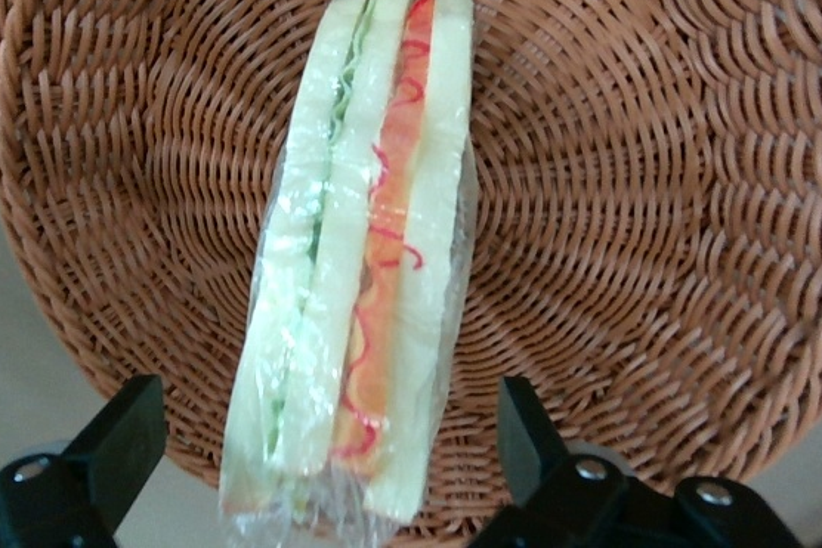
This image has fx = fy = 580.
Measuring x from the photo's centre, increasing to the right, is the basket at pixel x=670, y=210's horizontal error negative or positive?
Positive.
Suppose the image is mirrored across its vertical midline. Is the basket at pixel x=670, y=210 then right or left of centre?
Left.
